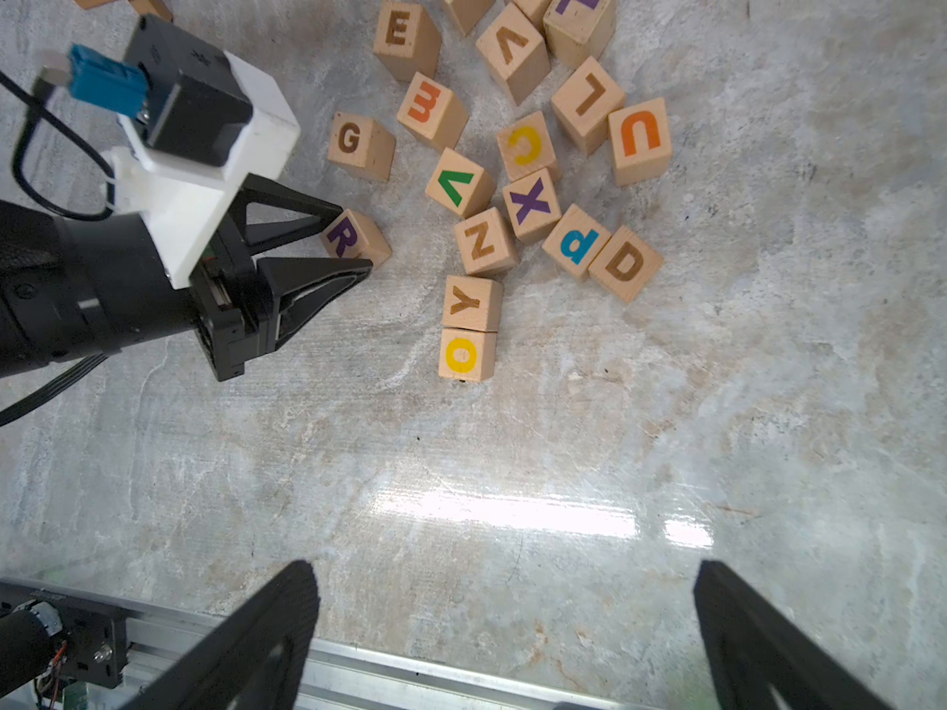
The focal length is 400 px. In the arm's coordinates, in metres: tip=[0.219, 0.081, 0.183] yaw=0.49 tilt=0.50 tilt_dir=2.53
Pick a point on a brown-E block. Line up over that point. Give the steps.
Brown-E block: at (409, 40)
Going straight down, the gripper lands at: (580, 431)
Error right in the image ≈ -0.105 m
Error up in the image ≈ 0.228 m
Image right, in the arm's axes = (cos(yaw), sin(yaw)) = (cos(0.49), sin(0.49)) = (0.882, 0.471)
Image up, in the arm's axes = (-sin(yaw), cos(yaw)) = (-0.471, 0.882)
Move = error right × image right + error up × image up = -0.105 × (0.882, 0.471) + 0.228 × (-0.471, 0.882) = (-0.200, 0.152) m
Goal = tip + move = (0.219, 0.081) + (-0.200, 0.152) = (0.019, 0.233) m
Distance to move = √((-0.200)² + 0.152²) = 0.251 m
Lined up already (within 0.02 m)? 0.251 ≥ 0.02, so no
